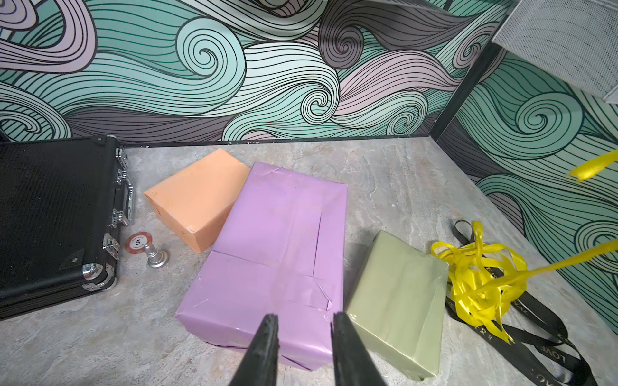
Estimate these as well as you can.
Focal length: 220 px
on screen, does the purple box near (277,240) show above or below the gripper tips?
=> above
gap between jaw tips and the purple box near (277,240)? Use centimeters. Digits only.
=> 18.8
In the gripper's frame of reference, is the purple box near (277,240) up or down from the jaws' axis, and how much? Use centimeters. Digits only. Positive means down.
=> 8.5
